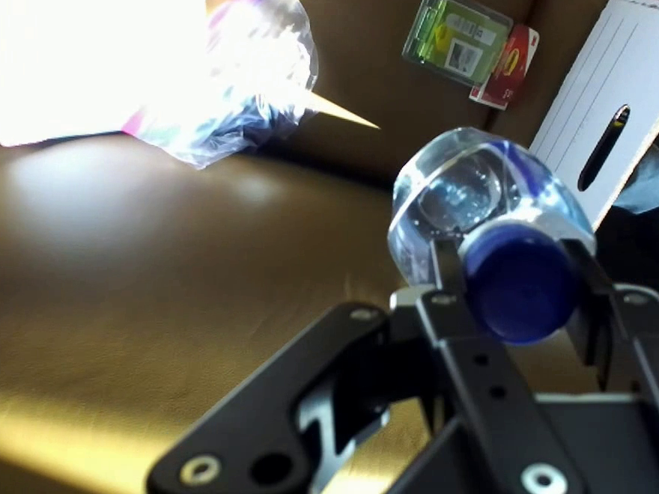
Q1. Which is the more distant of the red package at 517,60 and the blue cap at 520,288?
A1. red package

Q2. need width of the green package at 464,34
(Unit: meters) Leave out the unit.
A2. 0.125

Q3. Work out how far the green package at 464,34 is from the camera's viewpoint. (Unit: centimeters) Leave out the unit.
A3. 71.2

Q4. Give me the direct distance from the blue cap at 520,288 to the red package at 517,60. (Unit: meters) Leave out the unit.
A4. 0.654

